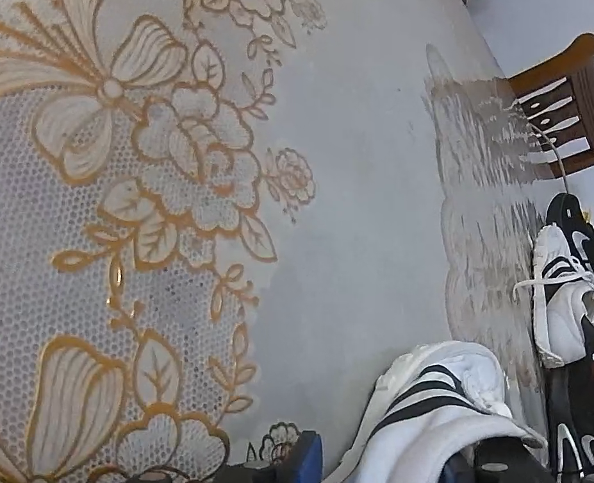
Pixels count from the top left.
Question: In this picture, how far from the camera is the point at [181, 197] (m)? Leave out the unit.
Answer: 0.152

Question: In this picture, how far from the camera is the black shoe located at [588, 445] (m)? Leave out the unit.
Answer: 0.459

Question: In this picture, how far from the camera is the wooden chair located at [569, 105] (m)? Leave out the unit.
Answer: 0.906

